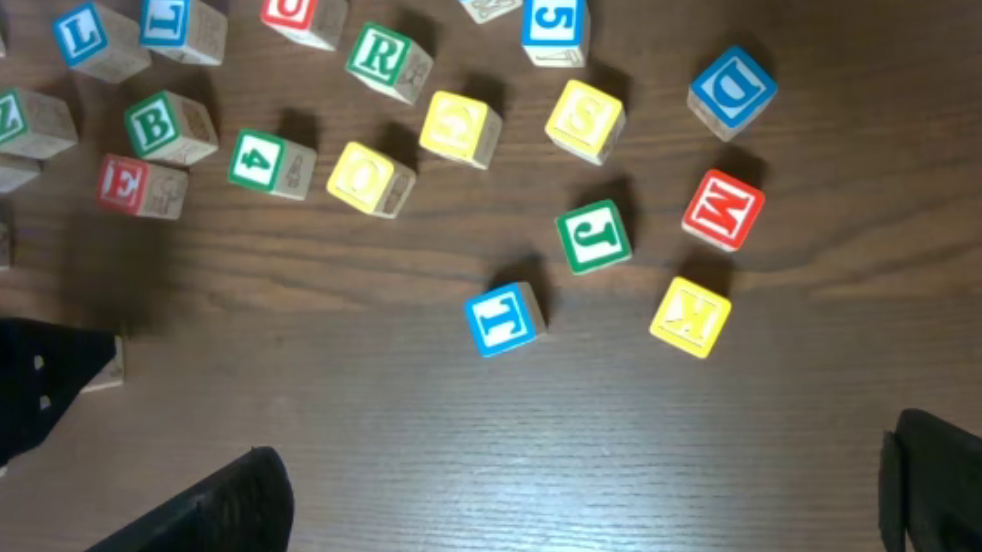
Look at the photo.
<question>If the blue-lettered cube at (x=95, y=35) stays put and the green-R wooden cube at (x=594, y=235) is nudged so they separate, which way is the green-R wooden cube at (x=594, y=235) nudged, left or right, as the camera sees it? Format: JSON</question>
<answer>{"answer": "right"}</answer>
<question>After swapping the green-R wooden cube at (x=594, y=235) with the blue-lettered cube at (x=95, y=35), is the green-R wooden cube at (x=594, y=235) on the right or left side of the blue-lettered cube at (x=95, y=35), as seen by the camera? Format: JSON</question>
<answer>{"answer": "left"}</answer>
